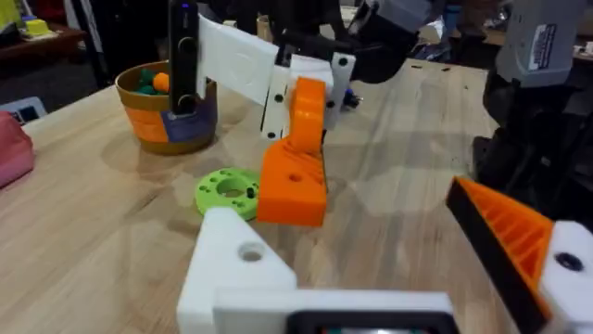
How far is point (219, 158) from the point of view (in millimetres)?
503

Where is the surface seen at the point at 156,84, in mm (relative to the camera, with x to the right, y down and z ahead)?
(-207, -128, 506)

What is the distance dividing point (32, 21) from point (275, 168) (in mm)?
1620

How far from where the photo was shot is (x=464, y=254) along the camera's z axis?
0.369m

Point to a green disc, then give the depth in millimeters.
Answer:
(227, 189), 432 millimeters

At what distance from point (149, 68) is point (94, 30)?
2.544m

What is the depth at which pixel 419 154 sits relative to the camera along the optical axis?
528 millimetres

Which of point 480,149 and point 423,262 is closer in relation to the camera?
point 423,262

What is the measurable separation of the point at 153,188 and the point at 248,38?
237 millimetres

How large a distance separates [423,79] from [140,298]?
73.2 centimetres

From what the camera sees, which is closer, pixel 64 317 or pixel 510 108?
pixel 64 317

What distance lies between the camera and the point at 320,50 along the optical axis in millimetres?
284

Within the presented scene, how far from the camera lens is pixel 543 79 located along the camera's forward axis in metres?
0.364

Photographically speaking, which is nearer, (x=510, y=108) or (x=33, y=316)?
(x=33, y=316)

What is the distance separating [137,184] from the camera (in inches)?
17.69

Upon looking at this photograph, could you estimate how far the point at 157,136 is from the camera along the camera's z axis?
47.7cm

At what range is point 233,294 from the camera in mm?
104

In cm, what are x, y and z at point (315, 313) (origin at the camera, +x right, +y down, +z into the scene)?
(0.6, 4.2, 10.0)
